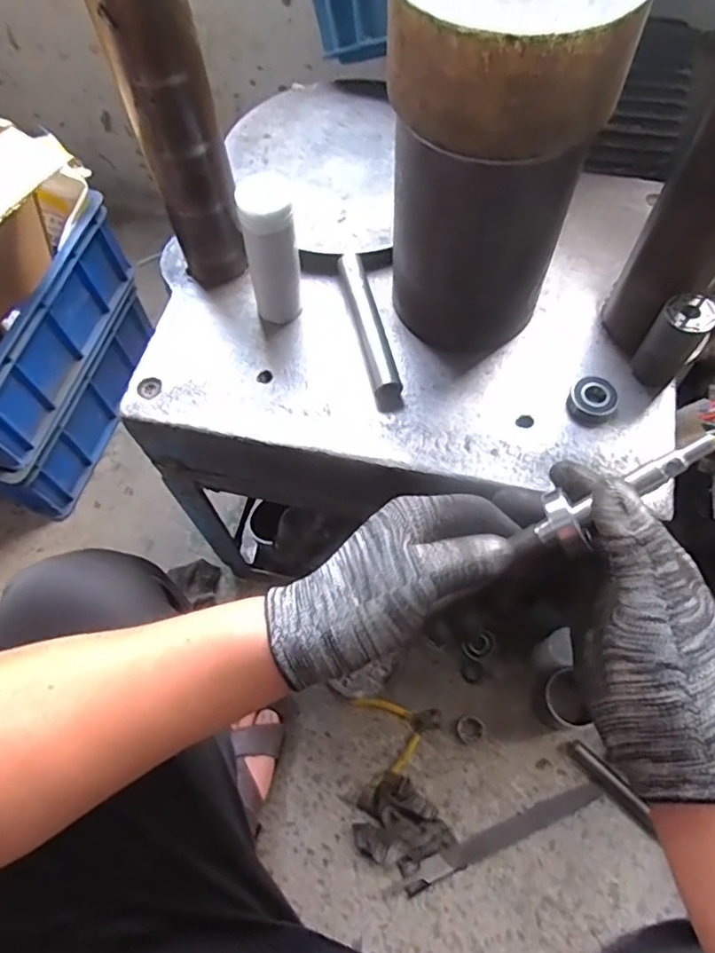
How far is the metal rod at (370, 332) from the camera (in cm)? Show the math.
Endpoints: (345, 253), (394, 410)
Actual size ≈ 14.7 cm
Size in the image = √((394 − 345)² + (410 − 253)²) = 164 px
Focal length ≈ 590 px
Depth = focal length × actual size / size in the image = 590 × 14.7 / 164 = 52.9 cm
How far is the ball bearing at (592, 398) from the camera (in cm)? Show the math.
Endpoints: (566, 401), (618, 401)
Actual size ≈ 4.3 cm
Size in the image = 618 − 566 = 52 px
Depth = focal length × actual size / size in the image = 590 × 4.3 / 52 = 48.8 cm
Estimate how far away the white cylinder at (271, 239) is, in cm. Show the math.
Endpoints: (260, 172), (280, 326)
Actual size ≈ 13.0 cm
Size in the image = √((280 − 260)² + (326 − 172)²) = 155 px
Depth = focal length × actual size / size in the image = 590 × 13.0 / 155 = 49.5 cm
